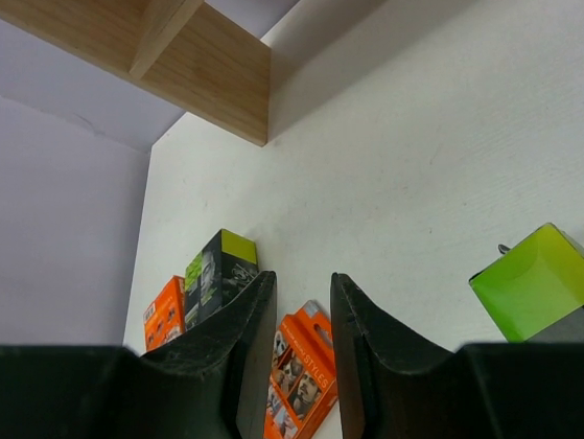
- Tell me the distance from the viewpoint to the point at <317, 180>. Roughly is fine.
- It's 51 cm away.
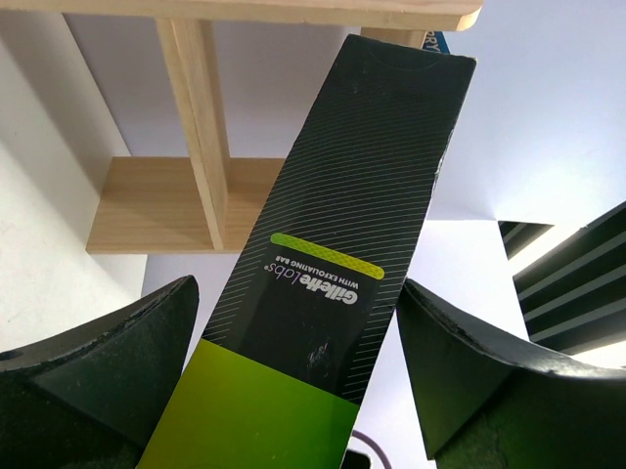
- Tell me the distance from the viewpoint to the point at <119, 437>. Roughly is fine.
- It's 9 cm away.
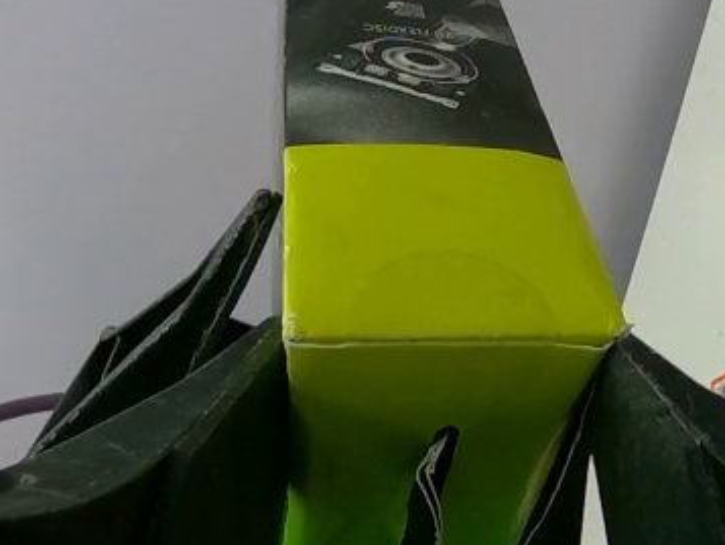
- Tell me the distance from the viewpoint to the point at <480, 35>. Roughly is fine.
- It's 17 cm away.
